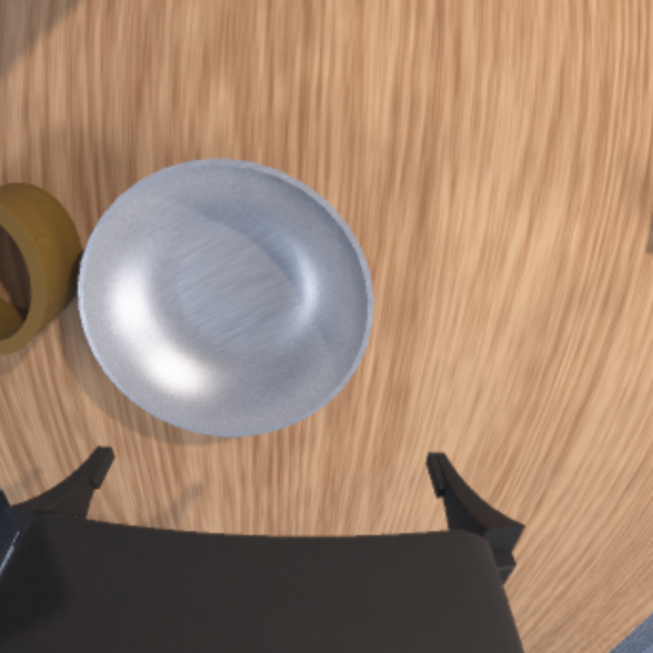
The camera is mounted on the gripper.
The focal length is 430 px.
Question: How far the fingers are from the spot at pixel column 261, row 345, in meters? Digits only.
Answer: 0.130

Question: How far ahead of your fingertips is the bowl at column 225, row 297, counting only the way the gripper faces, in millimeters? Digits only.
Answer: 127

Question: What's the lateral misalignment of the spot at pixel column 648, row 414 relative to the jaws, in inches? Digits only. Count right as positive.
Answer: 13.2

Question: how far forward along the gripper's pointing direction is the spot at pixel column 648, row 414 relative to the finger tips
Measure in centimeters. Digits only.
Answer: 14.3

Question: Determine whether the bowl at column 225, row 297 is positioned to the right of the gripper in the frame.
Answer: nope

